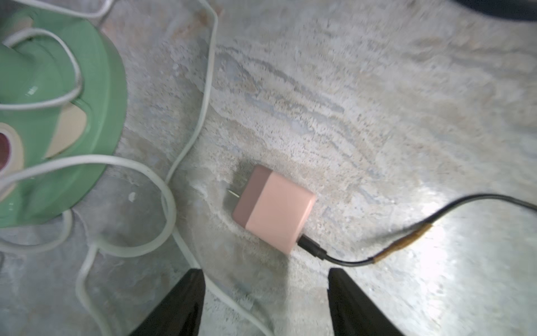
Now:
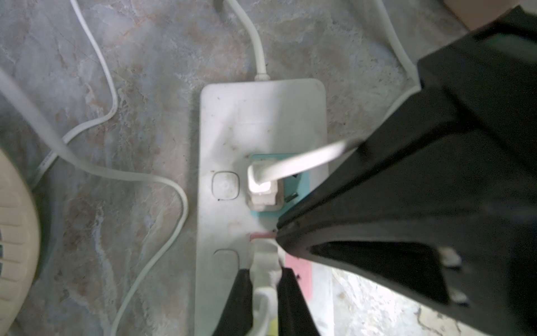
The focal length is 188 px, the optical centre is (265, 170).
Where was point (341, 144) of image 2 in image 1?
moved
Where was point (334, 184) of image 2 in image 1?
moved
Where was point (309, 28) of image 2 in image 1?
[158, 279]
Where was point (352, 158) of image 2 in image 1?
moved
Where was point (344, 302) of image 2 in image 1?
out of view
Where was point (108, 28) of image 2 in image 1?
out of view
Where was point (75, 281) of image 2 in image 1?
out of view
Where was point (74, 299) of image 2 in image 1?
out of view
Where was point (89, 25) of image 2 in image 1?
out of view
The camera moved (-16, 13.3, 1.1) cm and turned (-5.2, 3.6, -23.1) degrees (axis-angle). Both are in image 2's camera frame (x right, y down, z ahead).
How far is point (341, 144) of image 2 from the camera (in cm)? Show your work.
Match in image 1: it moved, so can't triangulate
Estimated depth ~ 7.4 cm
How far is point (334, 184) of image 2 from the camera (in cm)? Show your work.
Match in image 1: it moved, so can't triangulate
Estimated depth ~ 7.3 cm
